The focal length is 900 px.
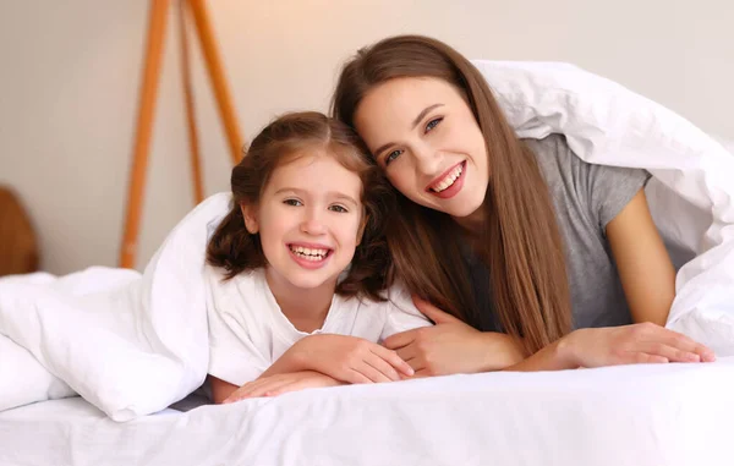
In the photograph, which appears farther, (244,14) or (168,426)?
(244,14)

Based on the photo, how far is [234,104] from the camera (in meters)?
2.71

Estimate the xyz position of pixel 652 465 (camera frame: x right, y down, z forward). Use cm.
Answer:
(29, 23, 91)

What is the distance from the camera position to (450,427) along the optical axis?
1004mm

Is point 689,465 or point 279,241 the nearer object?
point 689,465

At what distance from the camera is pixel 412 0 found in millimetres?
2420

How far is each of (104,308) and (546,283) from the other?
0.71 m

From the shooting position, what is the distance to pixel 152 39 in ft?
7.91

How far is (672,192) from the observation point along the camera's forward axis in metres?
1.53

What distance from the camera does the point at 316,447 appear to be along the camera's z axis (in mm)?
1049

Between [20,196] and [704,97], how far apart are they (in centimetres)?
222

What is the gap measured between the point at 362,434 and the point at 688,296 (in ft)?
1.83

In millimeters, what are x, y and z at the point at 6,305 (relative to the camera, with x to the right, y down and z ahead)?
(-540, 108, 1349)

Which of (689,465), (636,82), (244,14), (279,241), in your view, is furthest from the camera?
(244,14)

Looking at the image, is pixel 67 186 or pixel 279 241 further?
pixel 67 186

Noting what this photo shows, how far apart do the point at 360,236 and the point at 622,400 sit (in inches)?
26.0

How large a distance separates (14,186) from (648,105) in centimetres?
235

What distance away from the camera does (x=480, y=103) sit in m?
1.45

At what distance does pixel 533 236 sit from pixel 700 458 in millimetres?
556

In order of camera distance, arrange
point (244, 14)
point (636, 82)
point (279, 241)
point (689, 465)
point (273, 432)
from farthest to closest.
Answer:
1. point (244, 14)
2. point (636, 82)
3. point (279, 241)
4. point (273, 432)
5. point (689, 465)

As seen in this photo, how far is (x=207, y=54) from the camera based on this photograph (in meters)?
2.48

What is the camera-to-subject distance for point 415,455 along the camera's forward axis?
101 centimetres

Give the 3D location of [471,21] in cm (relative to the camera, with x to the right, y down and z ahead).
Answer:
(27, -55, 236)
